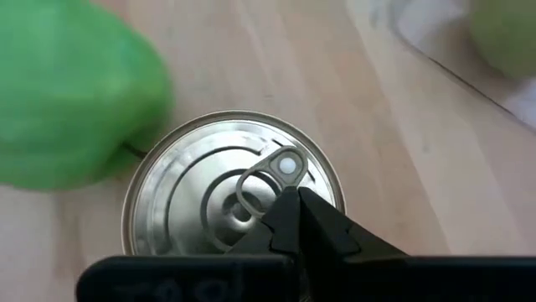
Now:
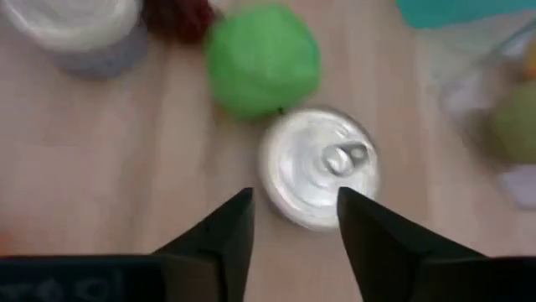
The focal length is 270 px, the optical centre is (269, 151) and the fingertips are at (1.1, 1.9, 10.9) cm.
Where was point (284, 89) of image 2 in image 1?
[100, 122]
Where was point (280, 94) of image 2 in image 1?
[101, 129]
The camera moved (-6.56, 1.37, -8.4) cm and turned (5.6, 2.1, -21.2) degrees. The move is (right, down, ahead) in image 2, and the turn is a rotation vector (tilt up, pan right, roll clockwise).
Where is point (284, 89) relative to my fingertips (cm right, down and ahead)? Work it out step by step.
In image 1: (100, 122)
Lens distortion: small
Without the rotation = (100, 122) rotated by (-5.6, -2.1, 21.2) degrees = (107, 86)
Disparity in x = 107 - 284 = -177 px
Pixels from centre = 107 - 269 = -162 px
Depth = (focal length · move right - pixels from centre · move ahead) / disparity = (270 · (-6.56) - (-162) · (-8.4)) / (-177) = (-1771.2 - 1360.8) / (-177) = -3132 / (-177) = 17.7 cm
Right of the camera = (x - centre x) · depth / focal length = (284 - 269) · 17.7 / 270 = 1.0 cm
Down from the camera = (y - centre y) · depth / focal length = (89 - 151) · 17.7 / 270 = -4.1 cm
From the fingertips = (right, down, depth) - fingertips = (1.0, -4.1, 17.7) - (1.1, 1.9, 10.9) = (-0.1, -6.0, 6.8) cm
Would the fingertips close on that exact spot? no
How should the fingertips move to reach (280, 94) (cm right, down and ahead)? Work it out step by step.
In image 1: (101, 129)
Lens distortion: small
Without the rotation = (101, 129) rotated by (-5.6, -2.1, 21.2) degrees = (105, 93)
Disparity in x = 105 - 280 = -175 px
Pixels from centre = 105 - 269 = -164 px
Depth = (focal length · move right - pixels from centre · move ahead) / disparity = (270 · (-6.56) - (-164) · (-8.4)) / (-175) = (-1771.2 - 1377.6) / (-175) = -3148.8 / (-175) = 18.0 cm
Right of the camera = (x - centre x) · depth / focal length = (280 - 269) · 18.0 / 270 = 0.7 cm
Down from the camera = (y - centre y) · depth / focal length = (94 - 151) · 18.0 / 270 = -3.8 cm
From the fingertips = (right, down, depth) - fingertips = (0.7, -3.8, 18.0) - (1.1, 1.9, 10.9) = (-0.4, -5.7, 7.1) cm
Would the fingertips close on that exact spot? no
